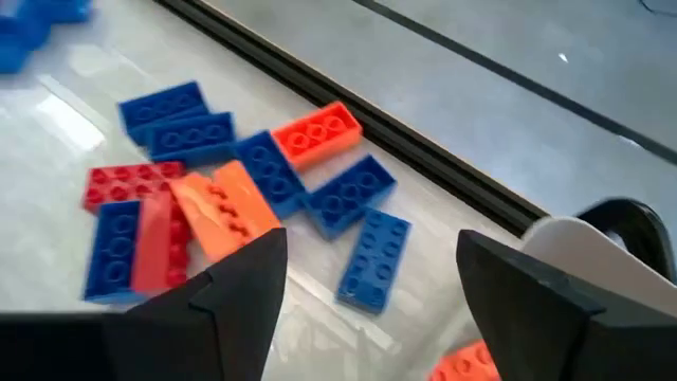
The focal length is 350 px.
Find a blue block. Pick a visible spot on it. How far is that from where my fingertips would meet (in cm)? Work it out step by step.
Where the fingertips would meet: at (370, 248), depth ≈ 10.9 cm
Blue block: at (372, 266), depth ≈ 22.5 cm
Forward = object depth − fingertip depth = 22.5 − 10.9 = 11.6 cm
Right of the fingertips ≈ 1.3 cm
Down from the fingertips ≈ 3.2 cm
Distance = √(forward² + right² + down²) = √(11.6² + 1.3² + 3.2²) = 12.1 cm
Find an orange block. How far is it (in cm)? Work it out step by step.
Position in the image: (325, 132)
Opposite edges: (284, 152), (354, 119)
Span in the image = √((354 − 284)² + (152 − 119)²) = 77 px
True span ≈ 6.3 cm
Depth = focal length × true span / span in the image = 350 × 6.3 / 77 = 28.6 cm
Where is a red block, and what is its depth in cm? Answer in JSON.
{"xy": [163, 231], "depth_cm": 21.7}
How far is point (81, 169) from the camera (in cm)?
27.3
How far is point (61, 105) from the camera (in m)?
0.303
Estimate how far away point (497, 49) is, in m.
1.662
